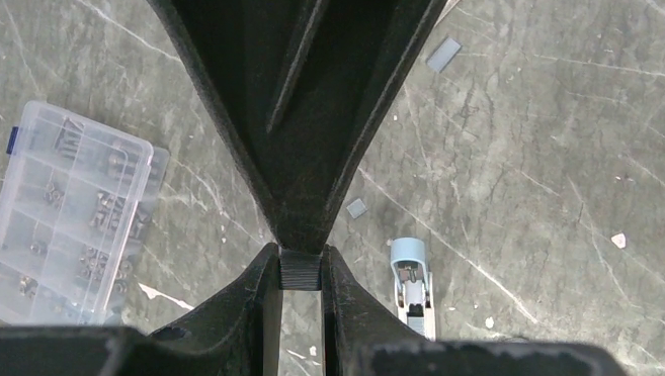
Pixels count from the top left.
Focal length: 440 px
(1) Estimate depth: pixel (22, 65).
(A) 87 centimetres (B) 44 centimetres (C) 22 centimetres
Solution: (B)
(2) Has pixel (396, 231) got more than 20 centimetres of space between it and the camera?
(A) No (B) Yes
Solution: (B)
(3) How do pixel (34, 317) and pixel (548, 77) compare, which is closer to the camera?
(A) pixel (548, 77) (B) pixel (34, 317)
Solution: (A)
